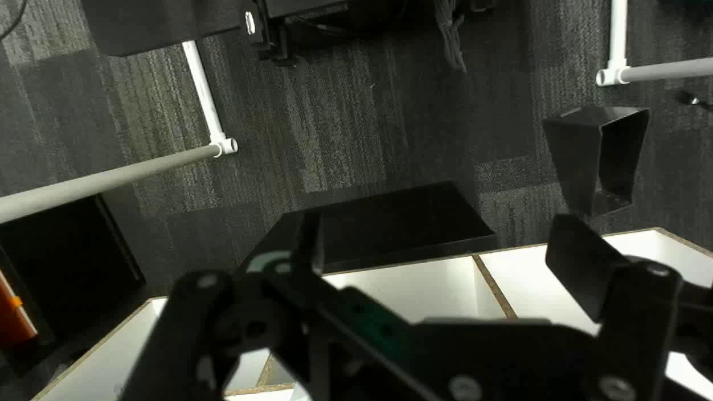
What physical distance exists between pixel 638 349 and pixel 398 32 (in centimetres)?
115.1

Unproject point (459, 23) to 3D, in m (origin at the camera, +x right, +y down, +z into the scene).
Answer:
(0.268, -0.460, 1.087)

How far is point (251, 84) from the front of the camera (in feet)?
3.879

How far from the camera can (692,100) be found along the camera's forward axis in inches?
43.37

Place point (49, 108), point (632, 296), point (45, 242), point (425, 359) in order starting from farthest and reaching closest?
point (49, 108) → point (45, 242) → point (632, 296) → point (425, 359)

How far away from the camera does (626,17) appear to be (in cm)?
107.4

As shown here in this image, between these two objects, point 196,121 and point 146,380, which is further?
point 196,121

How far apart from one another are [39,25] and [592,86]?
1.555 meters

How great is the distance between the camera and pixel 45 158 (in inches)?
51.11

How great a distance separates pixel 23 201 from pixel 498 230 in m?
1.092

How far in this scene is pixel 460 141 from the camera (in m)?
1.172

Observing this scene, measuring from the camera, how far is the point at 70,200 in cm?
70.0

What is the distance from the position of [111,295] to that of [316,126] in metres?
0.773

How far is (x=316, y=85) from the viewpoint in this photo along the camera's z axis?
1.169m

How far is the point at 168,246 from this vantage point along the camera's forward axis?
4.305ft

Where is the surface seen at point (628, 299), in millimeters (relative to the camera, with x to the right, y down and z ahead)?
(61, 22, 94)

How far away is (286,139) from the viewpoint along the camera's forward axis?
1210mm

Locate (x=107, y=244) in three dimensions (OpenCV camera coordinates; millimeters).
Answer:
(-752, 133, 1263)

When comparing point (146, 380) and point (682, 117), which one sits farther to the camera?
point (682, 117)

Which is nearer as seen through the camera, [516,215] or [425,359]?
[425,359]

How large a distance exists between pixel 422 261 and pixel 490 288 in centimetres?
16.9

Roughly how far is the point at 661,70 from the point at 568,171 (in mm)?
312

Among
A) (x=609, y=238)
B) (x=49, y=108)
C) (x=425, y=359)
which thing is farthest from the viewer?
(x=49, y=108)
